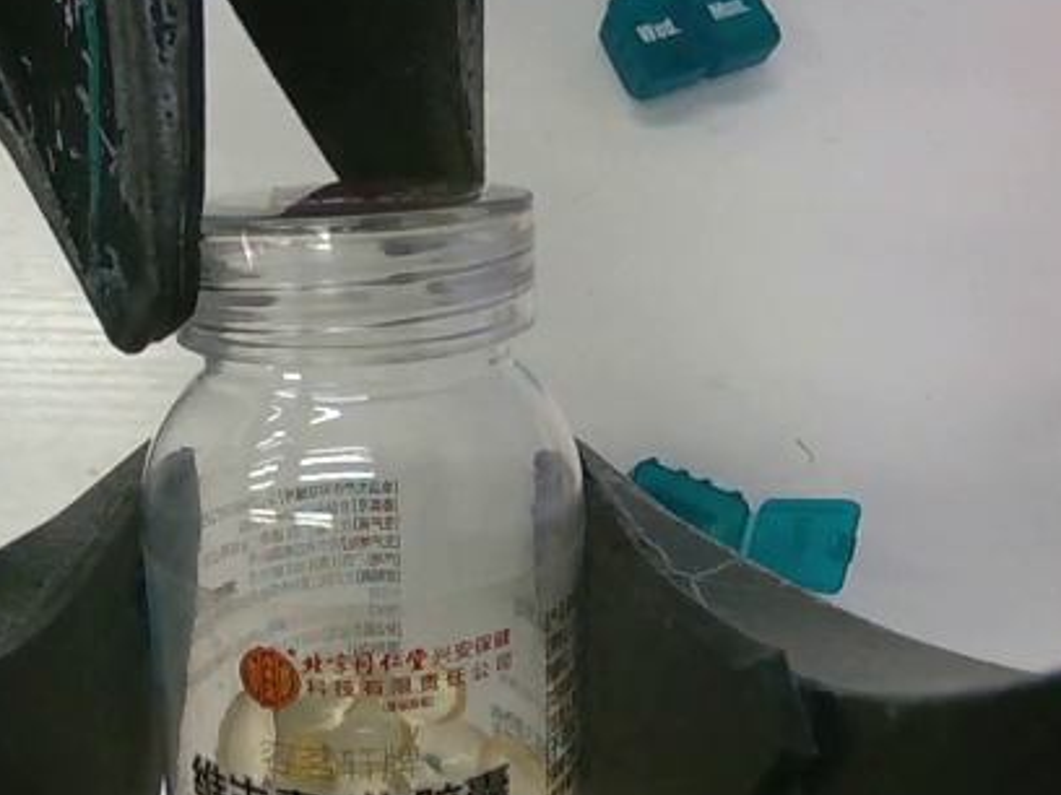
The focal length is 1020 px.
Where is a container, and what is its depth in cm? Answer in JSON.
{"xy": [365, 531], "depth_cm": 9.5}
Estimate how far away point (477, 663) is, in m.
0.10
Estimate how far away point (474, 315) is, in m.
0.10
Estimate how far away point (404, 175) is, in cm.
12.5
